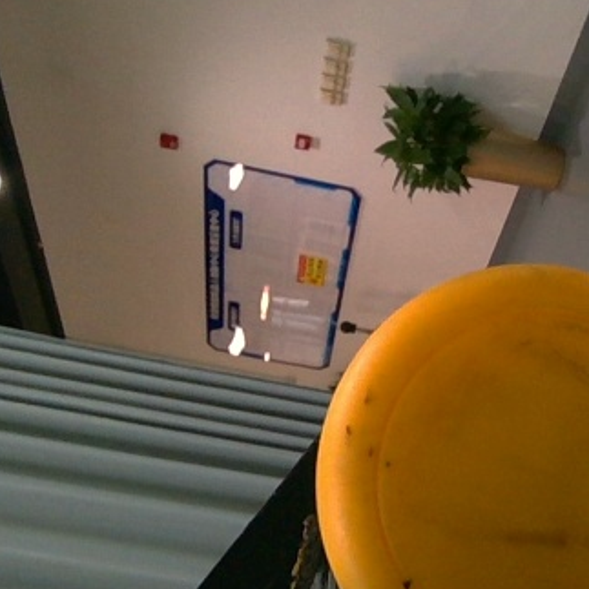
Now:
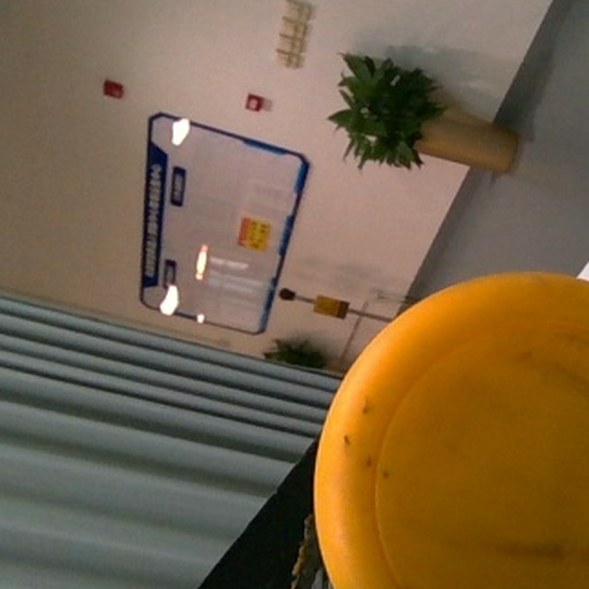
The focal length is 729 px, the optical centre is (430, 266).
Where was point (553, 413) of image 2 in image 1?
moved
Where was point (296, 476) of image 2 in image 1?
on the gripper
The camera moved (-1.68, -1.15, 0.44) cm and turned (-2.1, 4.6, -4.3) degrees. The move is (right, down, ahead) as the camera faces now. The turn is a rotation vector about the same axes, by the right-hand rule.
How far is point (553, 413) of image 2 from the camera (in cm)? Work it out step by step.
In image 1: it moved, so can't triangulate
Estimated depth: about 6.9 cm
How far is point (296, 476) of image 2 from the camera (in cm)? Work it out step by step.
In image 1: it moves with the camera, so can't triangulate
Estimated depth: about 7.8 cm
